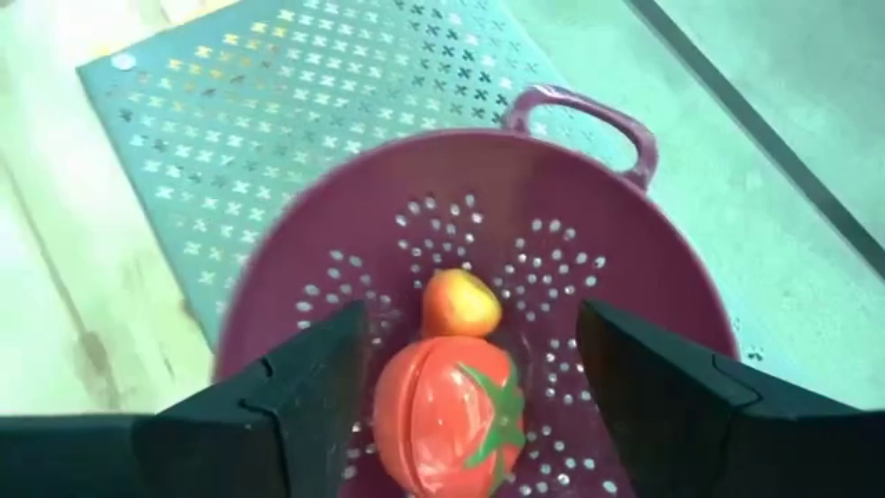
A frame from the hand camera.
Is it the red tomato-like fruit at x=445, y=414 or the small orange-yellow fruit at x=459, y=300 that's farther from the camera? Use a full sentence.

Looking at the red tomato-like fruit at x=445, y=414 and the small orange-yellow fruit at x=459, y=300, the one further back is the small orange-yellow fruit.

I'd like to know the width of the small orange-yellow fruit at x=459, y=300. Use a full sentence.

A gripper closing on the small orange-yellow fruit at x=459, y=300 needs an opening of about 3.1 cm.

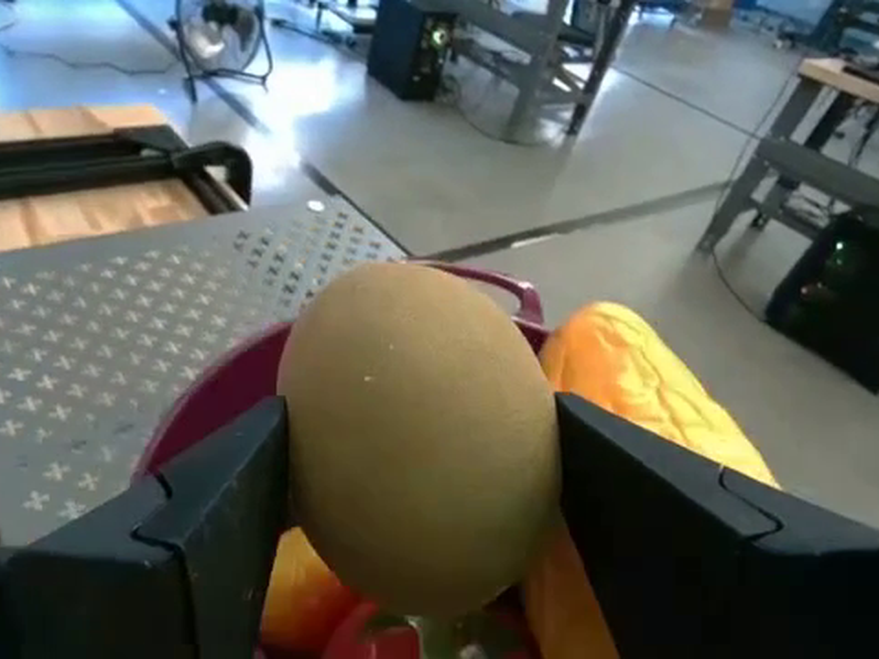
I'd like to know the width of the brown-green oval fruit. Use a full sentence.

A gripper closing on the brown-green oval fruit needs an opening of about 4.2 cm.

